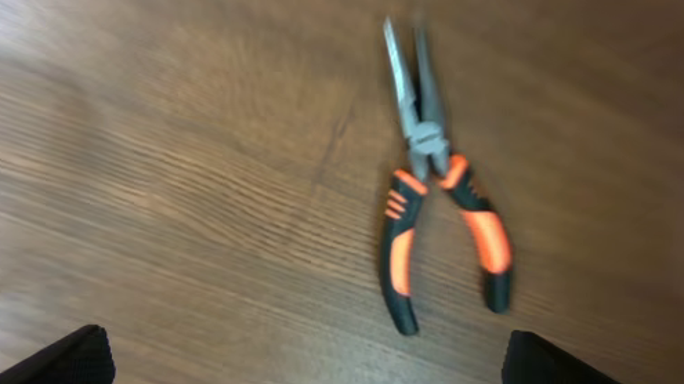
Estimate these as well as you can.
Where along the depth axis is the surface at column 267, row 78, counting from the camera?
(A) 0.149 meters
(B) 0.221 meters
(B) 0.221 meters

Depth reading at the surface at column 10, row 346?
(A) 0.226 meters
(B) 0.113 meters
(A) 0.226 meters

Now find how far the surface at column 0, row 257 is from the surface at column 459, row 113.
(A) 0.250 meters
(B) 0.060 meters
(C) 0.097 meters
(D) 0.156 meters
(A) 0.250 meters

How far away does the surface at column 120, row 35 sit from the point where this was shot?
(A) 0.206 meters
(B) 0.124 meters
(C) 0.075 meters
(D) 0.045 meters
(A) 0.206 meters

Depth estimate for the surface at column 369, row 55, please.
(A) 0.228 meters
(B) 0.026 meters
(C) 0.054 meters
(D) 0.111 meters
(A) 0.228 meters

